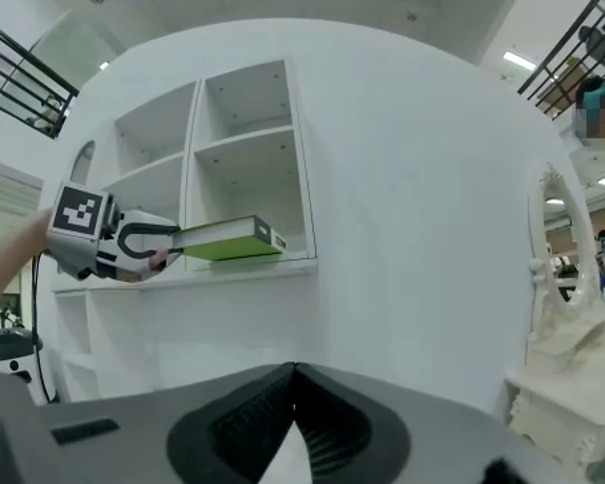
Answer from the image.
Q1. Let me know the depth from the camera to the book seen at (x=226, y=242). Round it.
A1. around 29 centimeters

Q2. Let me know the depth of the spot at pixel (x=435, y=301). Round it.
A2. around 57 centimeters

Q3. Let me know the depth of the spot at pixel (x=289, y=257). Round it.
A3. around 39 centimeters

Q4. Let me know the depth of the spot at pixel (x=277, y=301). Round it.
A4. around 62 centimeters

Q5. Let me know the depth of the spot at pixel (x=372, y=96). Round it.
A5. around 73 centimeters

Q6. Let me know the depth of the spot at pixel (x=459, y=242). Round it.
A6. around 60 centimeters

